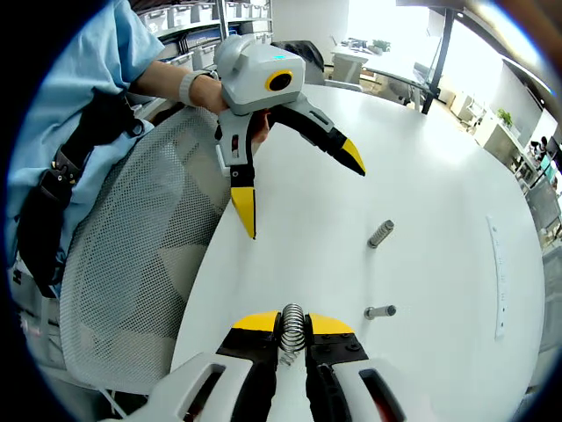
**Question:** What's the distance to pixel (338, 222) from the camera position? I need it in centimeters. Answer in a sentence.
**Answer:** Measured from the camera, pixel (338, 222) is 26.4 cm away.

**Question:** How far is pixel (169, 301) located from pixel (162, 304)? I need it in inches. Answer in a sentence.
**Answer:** The distance from pixel (169, 301) to pixel (162, 304) is 0.6 in.

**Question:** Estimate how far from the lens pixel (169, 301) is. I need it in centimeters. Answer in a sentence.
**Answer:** Along the camera's viewing axis, pixel (169, 301) is 21.5 cm out.

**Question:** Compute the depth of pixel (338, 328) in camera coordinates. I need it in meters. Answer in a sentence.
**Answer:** Pixel (338, 328) has a depth from the camera of 0.083 m.

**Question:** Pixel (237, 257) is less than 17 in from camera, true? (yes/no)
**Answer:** Yes.

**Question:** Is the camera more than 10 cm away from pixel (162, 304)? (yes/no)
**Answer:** Yes.

